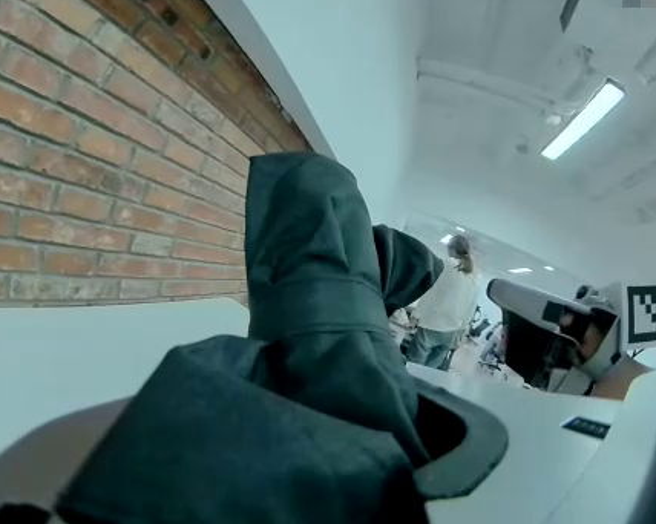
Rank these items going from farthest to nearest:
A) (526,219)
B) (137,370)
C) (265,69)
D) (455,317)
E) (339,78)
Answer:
1. (526,219)
2. (455,317)
3. (339,78)
4. (265,69)
5. (137,370)

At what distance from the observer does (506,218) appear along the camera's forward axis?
2.635m

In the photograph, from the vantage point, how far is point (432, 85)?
5.363 feet

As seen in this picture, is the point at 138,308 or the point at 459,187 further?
the point at 459,187

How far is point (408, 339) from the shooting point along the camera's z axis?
1.719 metres

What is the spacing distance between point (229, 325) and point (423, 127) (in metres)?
3.180

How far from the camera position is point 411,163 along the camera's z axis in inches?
115.45

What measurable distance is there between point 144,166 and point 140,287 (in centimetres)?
28.8

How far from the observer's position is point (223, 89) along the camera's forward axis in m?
0.445

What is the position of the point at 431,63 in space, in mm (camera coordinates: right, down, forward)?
(843, -1561, 1408)

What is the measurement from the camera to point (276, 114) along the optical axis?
0.650m

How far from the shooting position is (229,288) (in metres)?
0.800

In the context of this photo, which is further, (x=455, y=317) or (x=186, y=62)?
(x=455, y=317)

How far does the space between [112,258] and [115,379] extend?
10.10 inches

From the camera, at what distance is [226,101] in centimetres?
47.1

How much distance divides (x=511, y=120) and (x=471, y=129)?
1.722ft

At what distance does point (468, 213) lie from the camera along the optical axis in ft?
9.254

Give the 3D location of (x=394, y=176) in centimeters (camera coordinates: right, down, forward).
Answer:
(67.9, -85.5, 221.7)

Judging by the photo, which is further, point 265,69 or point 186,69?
point 265,69

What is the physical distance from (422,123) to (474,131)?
2.129ft

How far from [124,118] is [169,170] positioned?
5.90 inches

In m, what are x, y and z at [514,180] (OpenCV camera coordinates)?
(2.432, -1.039, 2.476)

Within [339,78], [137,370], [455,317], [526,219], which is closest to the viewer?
[137,370]
